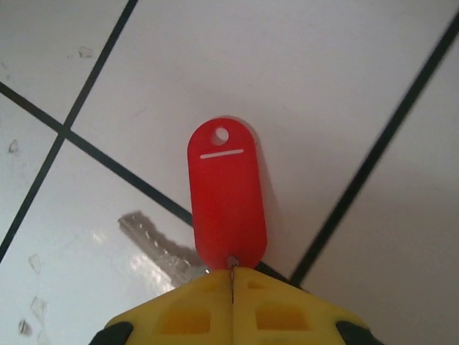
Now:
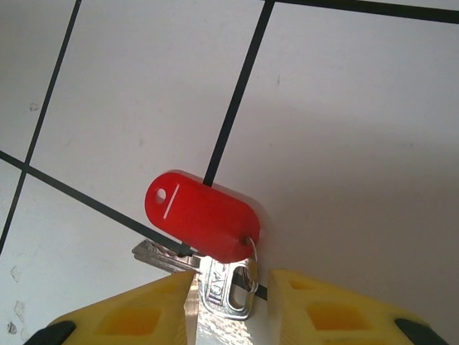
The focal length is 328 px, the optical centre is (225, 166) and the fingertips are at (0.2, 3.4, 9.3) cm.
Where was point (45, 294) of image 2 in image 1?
[78, 298]
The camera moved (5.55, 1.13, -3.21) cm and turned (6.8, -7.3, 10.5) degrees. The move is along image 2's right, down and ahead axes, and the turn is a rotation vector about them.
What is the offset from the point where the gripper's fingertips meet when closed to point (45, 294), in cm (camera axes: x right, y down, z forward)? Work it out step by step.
Same point in image 1: (78, 298)
Lens distortion: small
Corrected for the turn = (78, 298) rotated by (-6.8, 7.3, -10.5) degrees = (148, 360)
Disparity in x = 148 - 45 = 103 px
Pixels from centre = 148 - 225 = -77 px
Depth = (focal length * move right - pixels from centre * move ahead) / disparity = (328 * 5.55 - (-77) * (-3.21)) / 103 = (1820.4 - 247.17) / 103 = 1573.23 / 103 = 15.3 cm
Right of the camera = (x - centre x) * depth / focal length = (45 - 225) * 15.3 / 328 = -8.4 cm
Down from the camera = (y - centre y) * depth / focal length = (294 - 166) * 15.3 / 328 = 6.0 cm
Offset = (right, down, depth) - fingertips = (-8.4, 6.0, 15.3) - (0.2, 3.4, 9.3) = (-8.6, 2.6, 6.0) cm
Between the fingers? no
